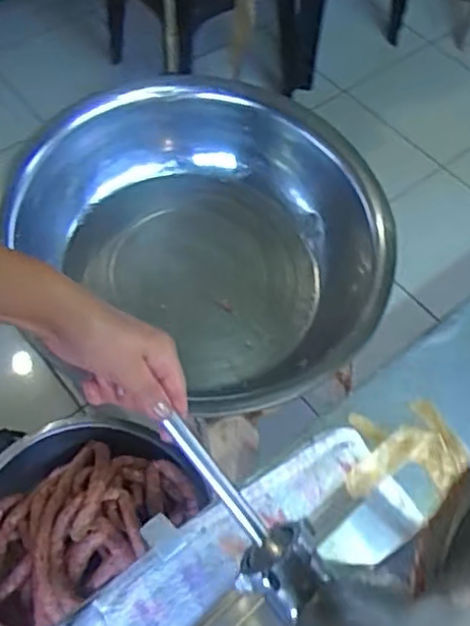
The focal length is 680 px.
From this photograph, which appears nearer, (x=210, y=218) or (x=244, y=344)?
(x=244, y=344)

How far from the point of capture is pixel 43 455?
131.2 centimetres

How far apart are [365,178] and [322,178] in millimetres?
73

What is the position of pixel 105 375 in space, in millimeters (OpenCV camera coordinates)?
(-98, 47, 513)

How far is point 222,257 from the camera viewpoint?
1212 mm

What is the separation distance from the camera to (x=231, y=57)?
2.12m

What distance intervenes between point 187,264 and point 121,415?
0.34 metres

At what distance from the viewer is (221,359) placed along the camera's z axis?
1.07 metres

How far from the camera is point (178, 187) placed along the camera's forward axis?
4.037 ft

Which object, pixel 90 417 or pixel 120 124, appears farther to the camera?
pixel 90 417

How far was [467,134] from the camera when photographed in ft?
6.67

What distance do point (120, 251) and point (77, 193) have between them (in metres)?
0.15

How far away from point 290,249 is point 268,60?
1.10 metres

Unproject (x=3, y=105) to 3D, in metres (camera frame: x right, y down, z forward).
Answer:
(-0.705, -0.633, 2.060)

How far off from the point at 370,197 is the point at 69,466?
0.75 m

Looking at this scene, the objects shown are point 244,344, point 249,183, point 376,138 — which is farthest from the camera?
point 376,138

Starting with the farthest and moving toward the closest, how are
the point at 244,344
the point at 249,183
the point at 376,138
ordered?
the point at 376,138, the point at 249,183, the point at 244,344

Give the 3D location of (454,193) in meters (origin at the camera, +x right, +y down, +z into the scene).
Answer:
(0.599, -0.325, 1.863)

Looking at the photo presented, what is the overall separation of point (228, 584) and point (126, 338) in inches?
12.33

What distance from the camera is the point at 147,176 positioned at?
47.84 inches

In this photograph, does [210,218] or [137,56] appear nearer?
[210,218]

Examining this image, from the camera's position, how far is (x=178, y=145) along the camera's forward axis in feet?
3.91

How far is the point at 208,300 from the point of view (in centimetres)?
114.6
